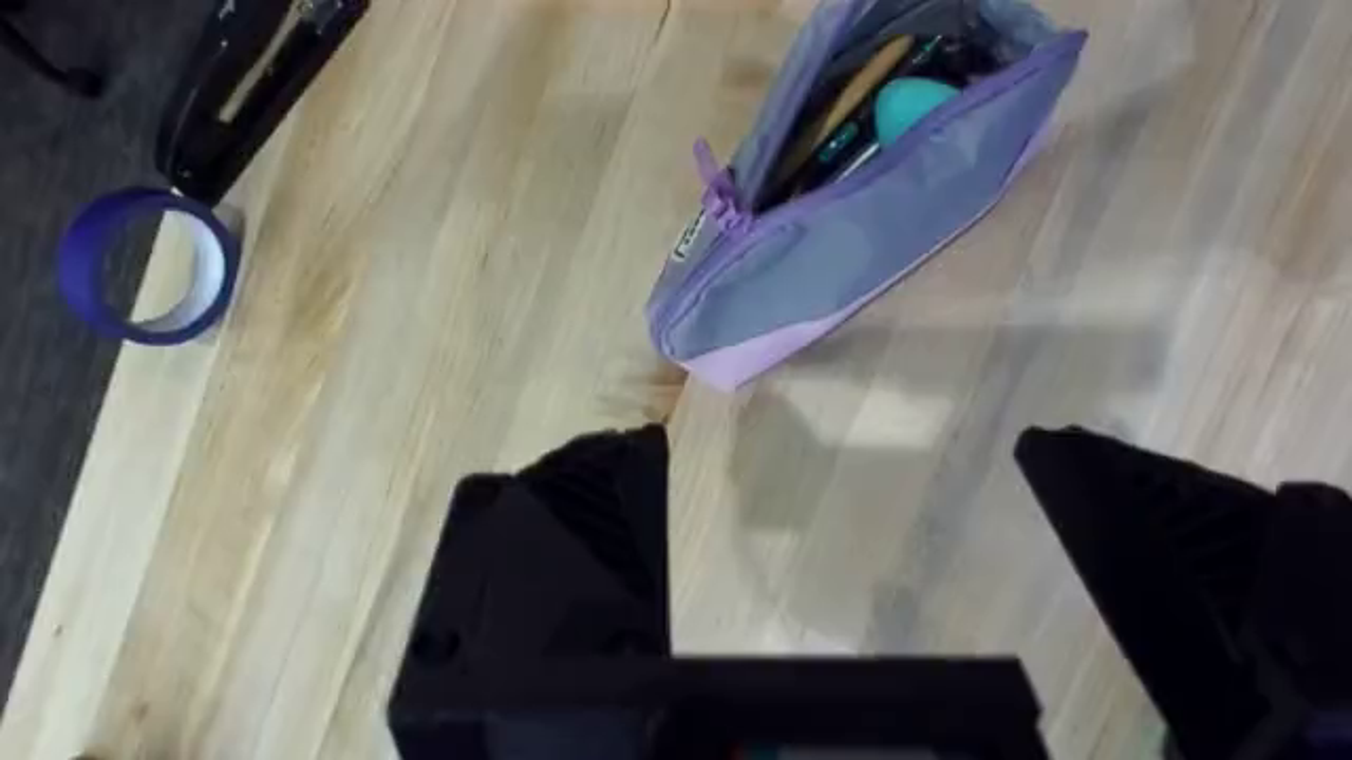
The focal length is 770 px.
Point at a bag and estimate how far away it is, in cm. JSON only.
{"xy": [782, 267], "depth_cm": 32.7}
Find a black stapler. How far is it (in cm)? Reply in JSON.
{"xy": [269, 41], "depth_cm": 48.3}
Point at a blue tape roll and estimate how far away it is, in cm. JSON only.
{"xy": [165, 330], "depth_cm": 49.4}
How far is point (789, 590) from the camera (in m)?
0.402
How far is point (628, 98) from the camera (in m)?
0.437
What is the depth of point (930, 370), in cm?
38.2
